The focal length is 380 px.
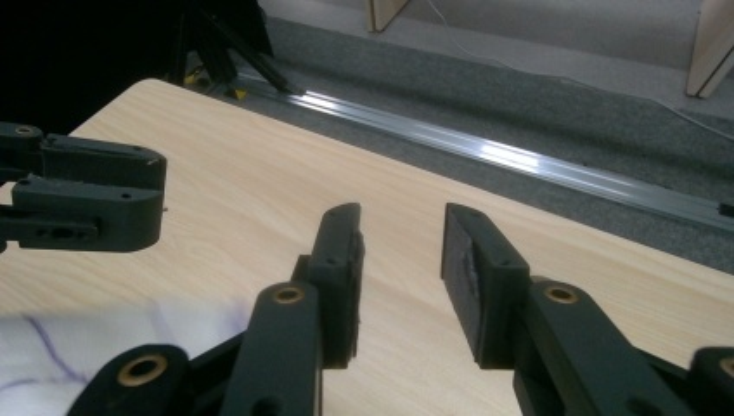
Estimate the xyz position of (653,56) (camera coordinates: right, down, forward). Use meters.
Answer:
(1.024, -0.540, 1.331)

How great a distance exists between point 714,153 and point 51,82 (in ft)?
6.013

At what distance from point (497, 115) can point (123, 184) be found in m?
1.264

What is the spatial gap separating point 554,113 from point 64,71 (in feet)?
4.746

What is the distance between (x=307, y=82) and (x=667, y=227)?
1261mm

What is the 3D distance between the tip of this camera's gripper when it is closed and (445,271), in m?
0.019

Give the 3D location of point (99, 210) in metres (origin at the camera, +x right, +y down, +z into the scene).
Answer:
(-0.088, 0.001, 0.123)

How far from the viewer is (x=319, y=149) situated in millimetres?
396

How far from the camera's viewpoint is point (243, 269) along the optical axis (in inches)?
12.81

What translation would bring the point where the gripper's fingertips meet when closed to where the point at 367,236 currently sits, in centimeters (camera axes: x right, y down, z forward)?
(-0.7, 1.9, 21.7)

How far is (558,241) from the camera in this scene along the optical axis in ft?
1.005

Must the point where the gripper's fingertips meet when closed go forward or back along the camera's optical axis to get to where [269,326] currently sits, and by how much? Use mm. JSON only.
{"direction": "back", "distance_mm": 53}

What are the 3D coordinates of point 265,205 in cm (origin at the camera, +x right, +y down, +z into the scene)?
(-9.6, -0.2, 36.2)

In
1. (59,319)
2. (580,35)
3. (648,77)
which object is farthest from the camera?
(580,35)

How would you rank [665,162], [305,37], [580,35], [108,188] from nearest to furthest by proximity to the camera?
[108,188]
[665,162]
[580,35]
[305,37]

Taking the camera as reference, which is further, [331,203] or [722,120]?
[722,120]

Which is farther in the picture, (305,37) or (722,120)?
(305,37)

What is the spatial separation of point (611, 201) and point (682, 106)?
473 millimetres

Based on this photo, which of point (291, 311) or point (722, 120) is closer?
point (291, 311)

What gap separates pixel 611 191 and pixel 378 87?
0.840m

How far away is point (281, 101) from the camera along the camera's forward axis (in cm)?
140.4

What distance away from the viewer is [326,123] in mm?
1313

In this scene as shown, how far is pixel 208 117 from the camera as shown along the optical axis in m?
0.447

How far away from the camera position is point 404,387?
25.9 cm

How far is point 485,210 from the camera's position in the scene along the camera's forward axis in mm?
331

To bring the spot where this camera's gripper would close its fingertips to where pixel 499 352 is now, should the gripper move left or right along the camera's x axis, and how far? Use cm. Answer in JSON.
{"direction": "right", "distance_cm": 1.9}

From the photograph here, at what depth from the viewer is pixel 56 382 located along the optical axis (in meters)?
0.288
